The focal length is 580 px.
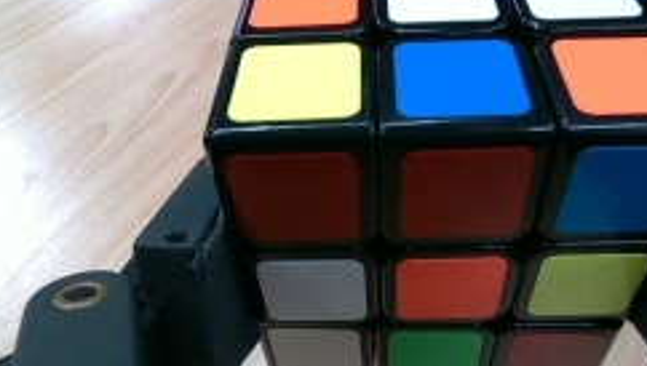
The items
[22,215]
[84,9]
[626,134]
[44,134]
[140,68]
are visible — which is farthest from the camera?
[84,9]

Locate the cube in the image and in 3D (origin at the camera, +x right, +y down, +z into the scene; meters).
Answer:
(450,161), at (0.013, -0.002, 0.060)

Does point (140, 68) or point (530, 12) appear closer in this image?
point (530, 12)

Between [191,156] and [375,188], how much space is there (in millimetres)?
223

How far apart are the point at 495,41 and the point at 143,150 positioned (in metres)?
0.241

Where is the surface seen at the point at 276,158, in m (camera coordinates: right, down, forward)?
(-0.005, -0.003, 0.061)

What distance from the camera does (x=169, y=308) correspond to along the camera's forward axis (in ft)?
0.231

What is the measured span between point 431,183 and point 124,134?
0.841 ft

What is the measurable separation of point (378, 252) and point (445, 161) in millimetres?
17

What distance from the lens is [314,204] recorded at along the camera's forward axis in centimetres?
6.6

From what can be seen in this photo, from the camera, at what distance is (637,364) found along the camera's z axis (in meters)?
0.182

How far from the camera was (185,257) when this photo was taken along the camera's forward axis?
0.220ft

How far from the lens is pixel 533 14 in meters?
0.068

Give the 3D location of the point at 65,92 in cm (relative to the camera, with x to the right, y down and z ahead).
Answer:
(-13.8, -4.9, 32.4)

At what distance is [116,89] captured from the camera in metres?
0.321

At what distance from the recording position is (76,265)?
236 millimetres

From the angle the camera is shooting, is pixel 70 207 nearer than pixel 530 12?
No

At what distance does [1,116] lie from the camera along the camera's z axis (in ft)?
1.025
